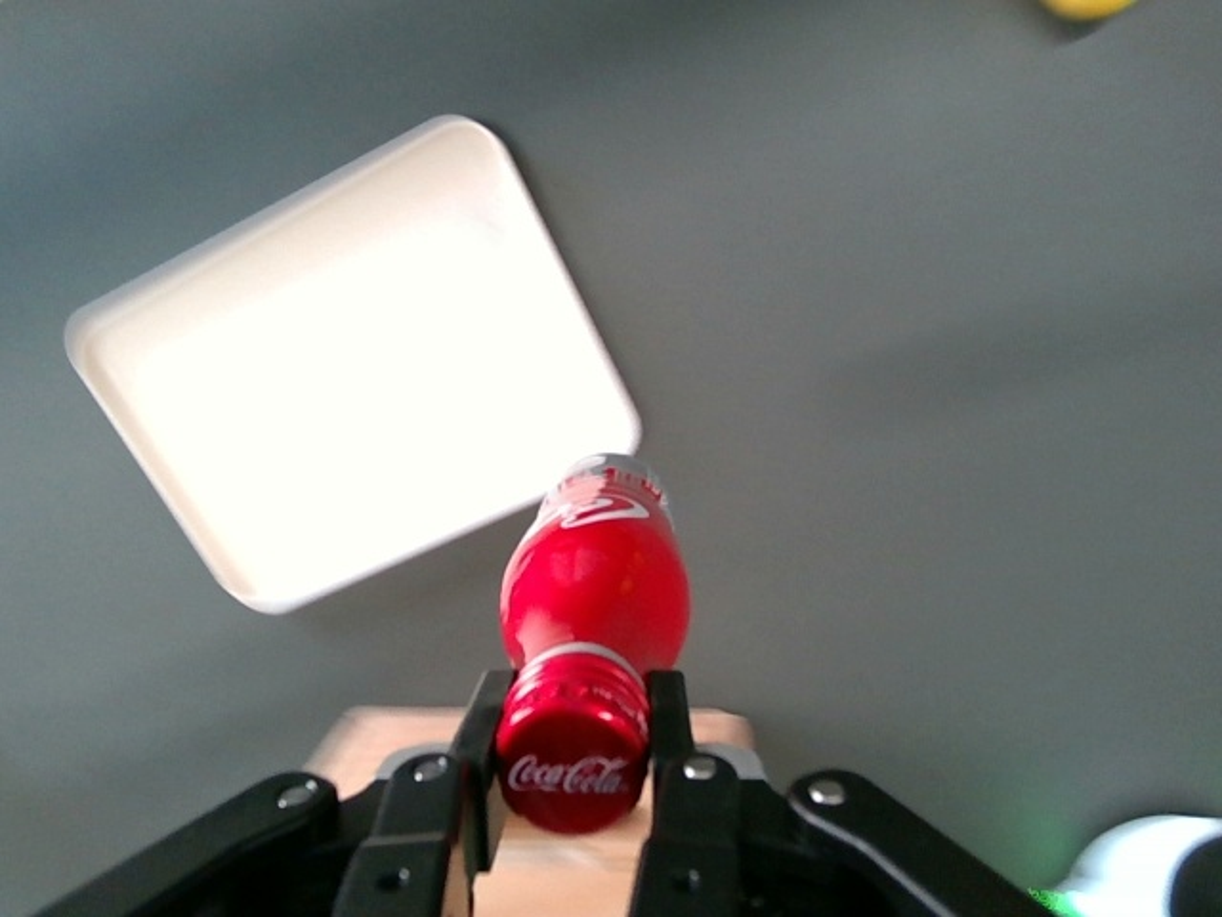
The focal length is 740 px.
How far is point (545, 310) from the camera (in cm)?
52.2
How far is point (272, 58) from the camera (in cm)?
48.4
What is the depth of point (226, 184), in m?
0.51
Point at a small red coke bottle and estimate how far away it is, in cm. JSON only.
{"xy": [594, 595], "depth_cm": 16.3}
